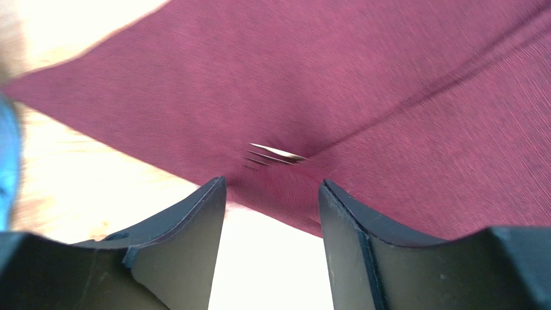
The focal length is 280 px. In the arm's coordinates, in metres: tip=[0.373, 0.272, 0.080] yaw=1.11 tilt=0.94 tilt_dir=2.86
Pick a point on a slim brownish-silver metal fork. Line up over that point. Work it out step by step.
Slim brownish-silver metal fork: pixel (268, 156)
Going straight down, the gripper lands at: (290, 179)
Offset right in the image ≈ -0.016 m
Offset up in the image ≈ 0.018 m
Image right, in the arm's axes = (cos(yaw), sin(yaw)) = (cos(1.11), sin(1.11)) = (0.445, 0.896)
Image up, in the arm's axes = (-sin(yaw), cos(yaw)) = (-0.896, 0.445)
Move = offset right · image right + offset up · image up = -0.016 · (0.445, 0.896) + 0.018 · (-0.896, 0.445) = (-0.023, -0.006) m
Goal = tip + move = (0.373, 0.272) + (-0.023, -0.006) = (0.350, 0.266) m
Length of the move = √((-0.023)² + (-0.006)²) = 0.024 m
Already lined up (within 0.02 m)? 0.024 ≥ 0.02, so no
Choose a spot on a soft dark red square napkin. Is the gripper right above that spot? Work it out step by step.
Soft dark red square napkin: pixel (393, 88)
Going straight down, the gripper lands at: (290, 179)
Offset right in the image ≈ 0.072 m
Offset up in the image ≈ 0.064 m
Image right, in the arm's axes = (cos(yaw), sin(yaw)) = (cos(1.11), sin(1.11)) = (0.445, 0.896)
Image up, in the arm's axes = (-sin(yaw), cos(yaw)) = (-0.896, 0.445)
Move = offset right · image right + offset up · image up = 0.072 · (0.445, 0.896) + 0.064 · (-0.896, 0.445) = (-0.025, 0.093) m
Goal = tip + move = (0.373, 0.272) + (-0.025, 0.093) = (0.348, 0.365) m
Length of the move = √((-0.025)² + 0.093²) = 0.096 m
Lined up (within 0.02 m)? 0.096 ≥ 0.02, so no
